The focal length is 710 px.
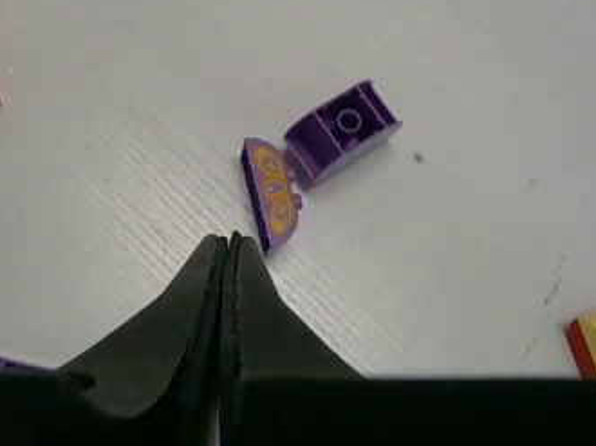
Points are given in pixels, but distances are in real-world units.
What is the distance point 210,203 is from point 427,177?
0.133 meters

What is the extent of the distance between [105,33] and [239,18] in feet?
0.278

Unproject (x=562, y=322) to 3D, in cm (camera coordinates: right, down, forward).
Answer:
(15.5, 5.8, 42.9)

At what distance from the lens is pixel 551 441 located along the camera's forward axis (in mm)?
34

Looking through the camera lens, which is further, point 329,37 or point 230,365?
point 329,37

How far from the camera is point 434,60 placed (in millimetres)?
458

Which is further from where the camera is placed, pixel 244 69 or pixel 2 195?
pixel 244 69

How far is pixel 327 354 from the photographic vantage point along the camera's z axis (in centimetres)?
9.0

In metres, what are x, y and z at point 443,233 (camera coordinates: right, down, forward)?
(0.087, 0.006, 0.431)

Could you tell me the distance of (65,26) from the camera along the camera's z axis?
425 millimetres

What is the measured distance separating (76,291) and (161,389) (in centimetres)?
33.4

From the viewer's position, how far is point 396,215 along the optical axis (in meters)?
0.429

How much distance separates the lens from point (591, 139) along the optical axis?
0.462 meters

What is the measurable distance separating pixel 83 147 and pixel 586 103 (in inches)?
12.66

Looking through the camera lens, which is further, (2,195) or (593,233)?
(593,233)

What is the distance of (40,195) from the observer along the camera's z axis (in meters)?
0.398

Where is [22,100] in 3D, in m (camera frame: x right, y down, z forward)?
(-0.165, -0.073, 0.410)

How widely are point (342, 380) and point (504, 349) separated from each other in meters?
0.407

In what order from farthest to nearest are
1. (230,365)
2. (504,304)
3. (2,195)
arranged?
(504,304) → (2,195) → (230,365)

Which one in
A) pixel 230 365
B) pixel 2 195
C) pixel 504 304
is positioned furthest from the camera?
pixel 504 304

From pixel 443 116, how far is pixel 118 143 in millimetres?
203

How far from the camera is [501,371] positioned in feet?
1.366

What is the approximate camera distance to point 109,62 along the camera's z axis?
424 millimetres
